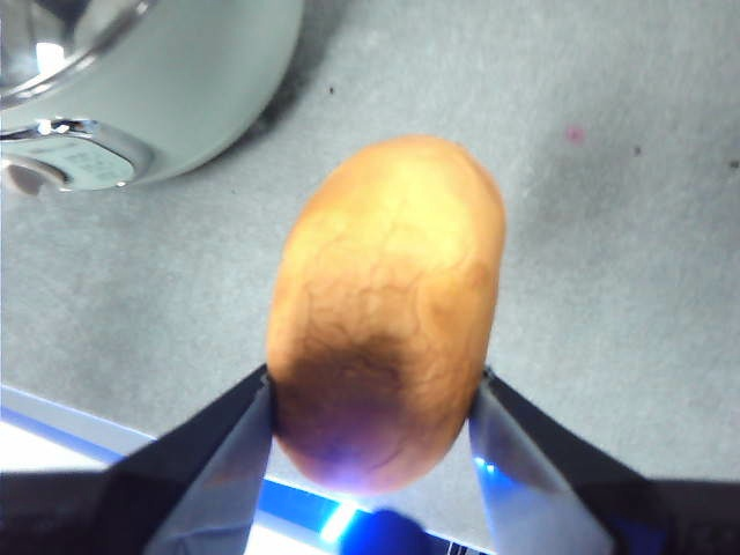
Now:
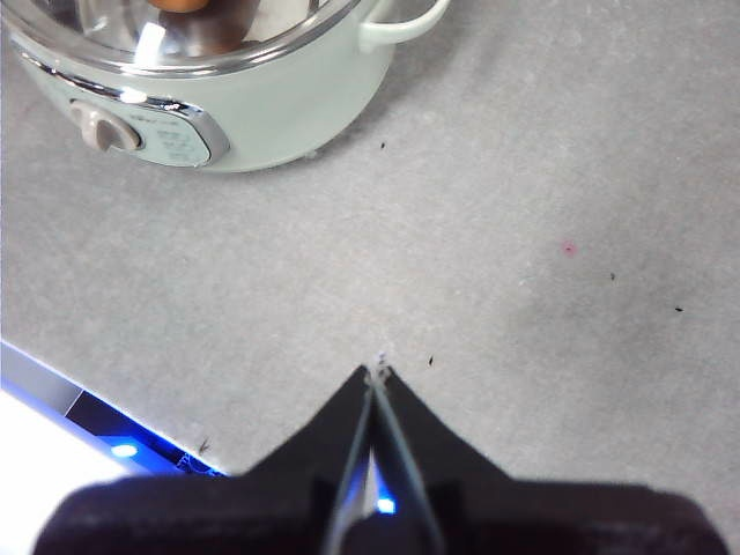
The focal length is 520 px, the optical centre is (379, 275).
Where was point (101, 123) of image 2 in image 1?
[12, 169]
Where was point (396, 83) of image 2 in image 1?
[327, 16]
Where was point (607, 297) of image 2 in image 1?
[636, 178]
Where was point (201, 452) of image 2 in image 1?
hidden
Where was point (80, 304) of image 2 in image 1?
[91, 346]
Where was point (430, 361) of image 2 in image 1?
hidden
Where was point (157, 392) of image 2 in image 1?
[180, 412]
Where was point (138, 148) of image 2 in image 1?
[67, 182]
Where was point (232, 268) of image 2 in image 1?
[216, 271]
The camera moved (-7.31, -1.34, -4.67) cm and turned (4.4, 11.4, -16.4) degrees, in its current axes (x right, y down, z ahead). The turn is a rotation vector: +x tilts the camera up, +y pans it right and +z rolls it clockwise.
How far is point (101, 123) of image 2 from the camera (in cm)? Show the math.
Same point in image 1: (12, 169)
Lens distortion: small
Without the rotation = (12, 169) rotated by (-4.4, -11.4, 16.4) degrees = (-108, 65)
Parallax in x = -108 - 101 = -209 px
Pixels from centre = -108 - 379 = -487 px
Depth = (focal length · move right - pixels from centre · move ahead) / parallax = (520 · (-7.31) - (-487) · (-4.67)) / (-209) = (-3801.2 - 2274.29) / (-209) = -6075.49 / (-209) = 29.1 cm
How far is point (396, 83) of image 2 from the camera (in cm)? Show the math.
Same point in image 1: (327, 16)
Lens distortion: small
Without the rotation = (327, 16) rotated by (-4.4, -11.4, 16.4) degrees = (295, 39)
Parallax in x = 295 - 396 = -101 px
Pixels from centre = 295 - 379 = -84 px
Depth = (focal length · move right - pixels from centre · move ahead) / parallax = (520 · (-7.31) - (-84) · (-4.67)) / (-101) = (-3801.2 - 392.28) / (-101) = -4193.48 / (-101) = 41.5 cm
